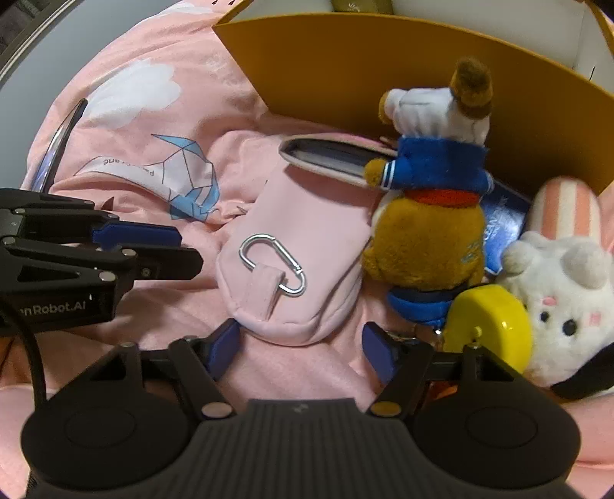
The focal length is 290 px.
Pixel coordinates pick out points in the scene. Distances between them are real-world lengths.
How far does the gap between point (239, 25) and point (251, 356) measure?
8.94 inches

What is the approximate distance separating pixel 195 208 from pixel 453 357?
0.210m

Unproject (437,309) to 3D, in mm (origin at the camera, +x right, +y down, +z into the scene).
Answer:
(72, 30, 143)

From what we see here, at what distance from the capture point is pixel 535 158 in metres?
0.129

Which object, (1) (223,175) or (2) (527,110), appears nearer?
(2) (527,110)

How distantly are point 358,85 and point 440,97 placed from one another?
8.1 centimetres

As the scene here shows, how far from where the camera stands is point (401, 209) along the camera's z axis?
0.448 feet

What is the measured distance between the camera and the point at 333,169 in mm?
161

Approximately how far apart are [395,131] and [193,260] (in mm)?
170

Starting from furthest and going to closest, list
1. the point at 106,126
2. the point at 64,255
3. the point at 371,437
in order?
1. the point at 106,126
2. the point at 64,255
3. the point at 371,437

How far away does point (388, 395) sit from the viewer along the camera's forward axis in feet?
0.201

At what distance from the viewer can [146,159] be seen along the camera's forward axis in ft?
0.694

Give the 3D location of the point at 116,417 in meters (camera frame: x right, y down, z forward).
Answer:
(-0.042, 0.036, 0.046)

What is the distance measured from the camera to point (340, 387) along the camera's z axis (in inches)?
5.82

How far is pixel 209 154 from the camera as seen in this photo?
0.239 m

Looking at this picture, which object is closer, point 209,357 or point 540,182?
point 209,357

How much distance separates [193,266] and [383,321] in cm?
12.2

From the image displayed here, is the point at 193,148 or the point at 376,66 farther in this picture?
the point at 193,148

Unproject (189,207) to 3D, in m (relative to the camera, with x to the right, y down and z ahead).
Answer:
(-0.094, -0.039, 0.218)

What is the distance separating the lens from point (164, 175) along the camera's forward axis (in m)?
0.218

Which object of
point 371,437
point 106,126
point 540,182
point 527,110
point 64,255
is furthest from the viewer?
point 106,126

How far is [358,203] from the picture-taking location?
0.169 metres

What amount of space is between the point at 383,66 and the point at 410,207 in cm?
9.2
